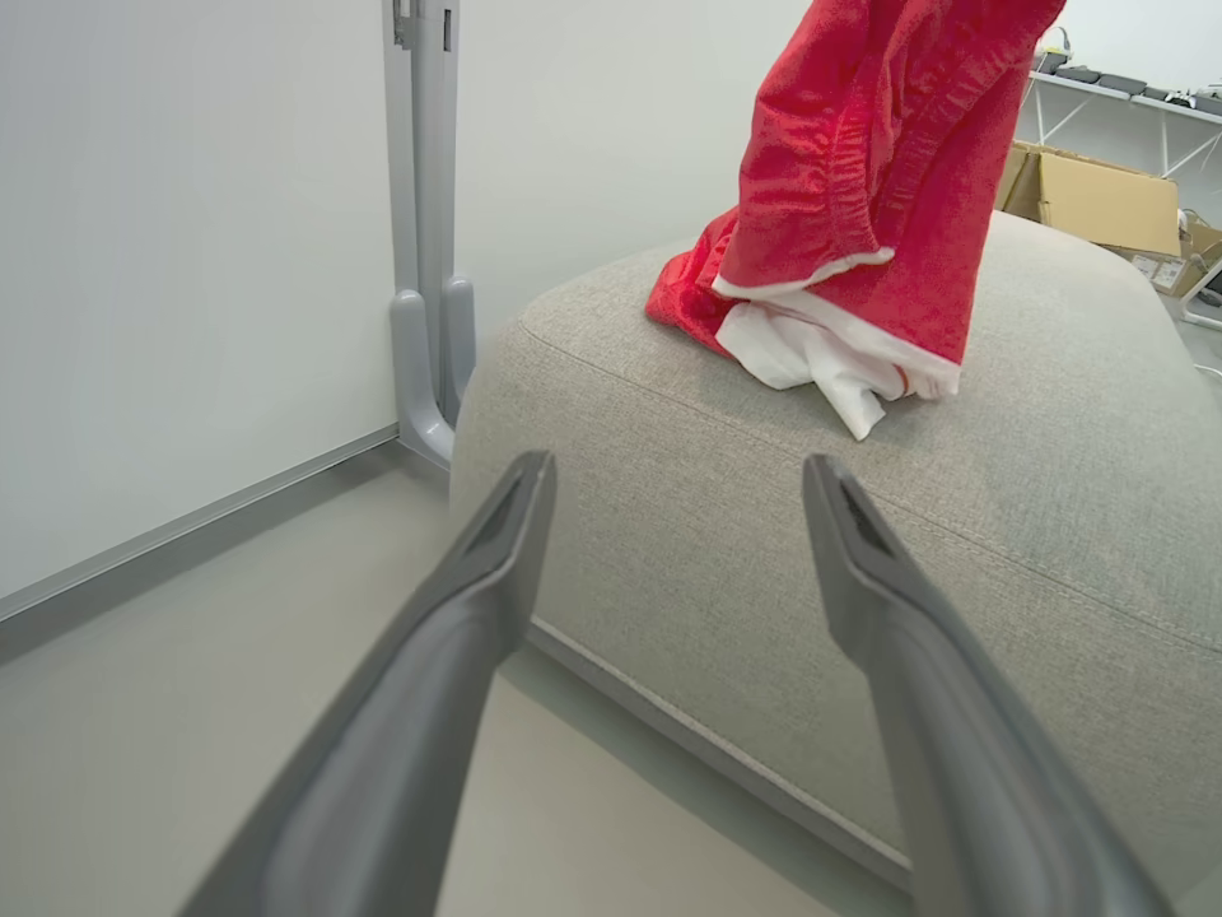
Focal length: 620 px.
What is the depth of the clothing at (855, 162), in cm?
30.3
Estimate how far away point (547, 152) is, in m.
0.745
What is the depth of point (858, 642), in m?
0.083
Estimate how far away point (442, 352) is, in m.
0.727
